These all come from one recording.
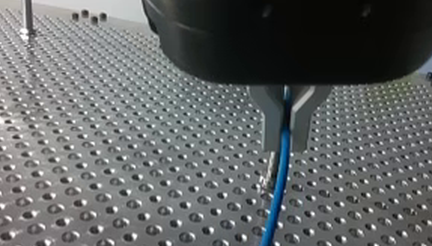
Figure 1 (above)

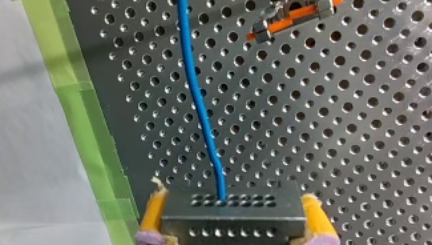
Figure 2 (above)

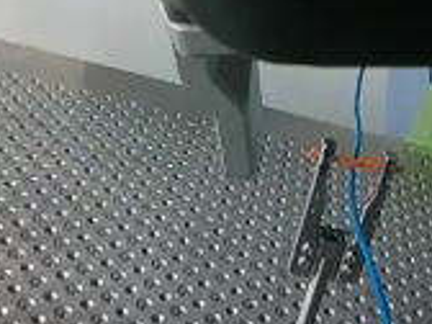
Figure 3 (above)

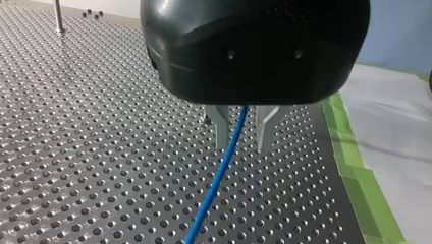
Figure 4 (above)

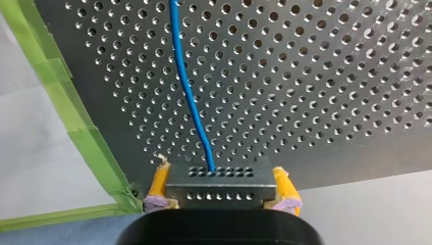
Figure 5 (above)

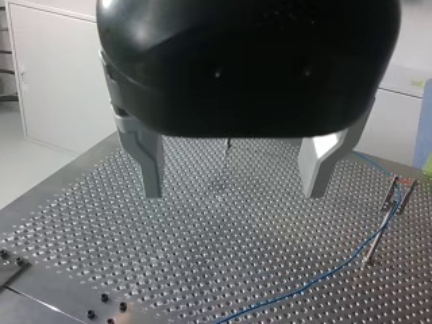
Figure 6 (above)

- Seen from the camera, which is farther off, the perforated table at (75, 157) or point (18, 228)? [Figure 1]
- the perforated table at (75, 157)
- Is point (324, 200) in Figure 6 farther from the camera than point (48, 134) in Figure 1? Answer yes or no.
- yes
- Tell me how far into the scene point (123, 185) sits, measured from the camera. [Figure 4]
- about 0.346 meters
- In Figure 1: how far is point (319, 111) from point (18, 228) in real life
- about 0.313 meters
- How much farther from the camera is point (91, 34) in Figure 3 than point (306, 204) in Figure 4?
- 0.851 meters
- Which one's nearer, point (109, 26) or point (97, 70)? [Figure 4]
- point (97, 70)
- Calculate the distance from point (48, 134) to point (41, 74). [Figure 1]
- about 0.136 meters
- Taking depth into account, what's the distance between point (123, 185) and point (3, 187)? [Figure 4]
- about 0.120 meters
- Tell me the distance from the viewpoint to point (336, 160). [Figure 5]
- about 0.363 meters
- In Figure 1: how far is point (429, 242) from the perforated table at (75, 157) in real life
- about 0.249 meters
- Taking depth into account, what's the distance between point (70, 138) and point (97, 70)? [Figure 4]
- about 0.194 meters
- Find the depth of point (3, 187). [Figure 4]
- about 0.321 meters
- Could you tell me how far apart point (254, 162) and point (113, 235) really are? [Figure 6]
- about 0.383 meters
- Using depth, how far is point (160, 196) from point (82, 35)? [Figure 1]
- about 0.389 meters
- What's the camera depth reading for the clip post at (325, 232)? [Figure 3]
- about 0.337 meters
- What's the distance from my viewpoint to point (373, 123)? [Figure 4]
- about 0.559 meters
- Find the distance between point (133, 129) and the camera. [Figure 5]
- about 0.377 meters
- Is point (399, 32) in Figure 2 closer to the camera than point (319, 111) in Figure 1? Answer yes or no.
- yes
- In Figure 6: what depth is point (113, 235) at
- about 0.664 meters
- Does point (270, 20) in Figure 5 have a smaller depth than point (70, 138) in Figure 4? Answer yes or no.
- yes
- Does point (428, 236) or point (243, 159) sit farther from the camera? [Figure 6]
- point (243, 159)
